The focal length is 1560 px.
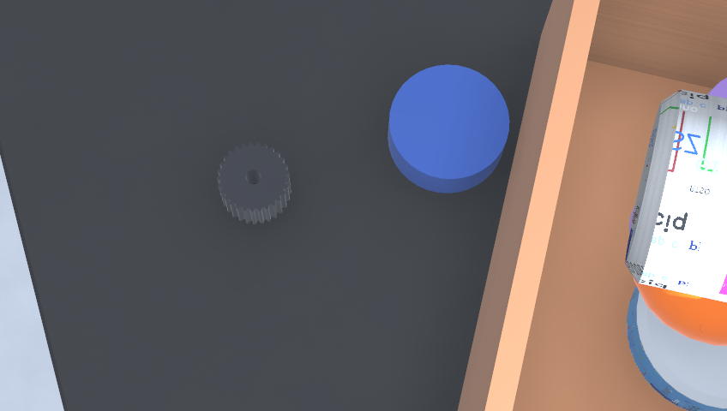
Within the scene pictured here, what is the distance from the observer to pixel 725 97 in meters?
0.709

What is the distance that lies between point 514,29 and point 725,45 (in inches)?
4.48

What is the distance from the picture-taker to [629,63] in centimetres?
78.4

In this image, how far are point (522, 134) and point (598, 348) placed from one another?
11.1cm

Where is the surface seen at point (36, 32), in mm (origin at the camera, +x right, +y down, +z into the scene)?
(-167, -88, 796)

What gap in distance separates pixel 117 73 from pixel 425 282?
0.189 metres

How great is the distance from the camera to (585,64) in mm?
561

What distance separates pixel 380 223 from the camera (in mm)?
772

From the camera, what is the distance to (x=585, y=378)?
0.750 m

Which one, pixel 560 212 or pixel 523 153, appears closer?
pixel 523 153

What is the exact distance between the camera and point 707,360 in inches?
28.25

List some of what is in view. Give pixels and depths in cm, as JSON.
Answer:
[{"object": "gear", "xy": [250, 172], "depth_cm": 75.7}]

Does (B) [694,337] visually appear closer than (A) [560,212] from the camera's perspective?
Yes

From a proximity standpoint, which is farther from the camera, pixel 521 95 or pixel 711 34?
pixel 521 95

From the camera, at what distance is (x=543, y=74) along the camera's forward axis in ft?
2.212

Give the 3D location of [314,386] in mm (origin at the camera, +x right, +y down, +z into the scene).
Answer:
(-24, 87, 750)

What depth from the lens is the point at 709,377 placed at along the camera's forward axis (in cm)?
71.6

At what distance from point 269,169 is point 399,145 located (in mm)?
64
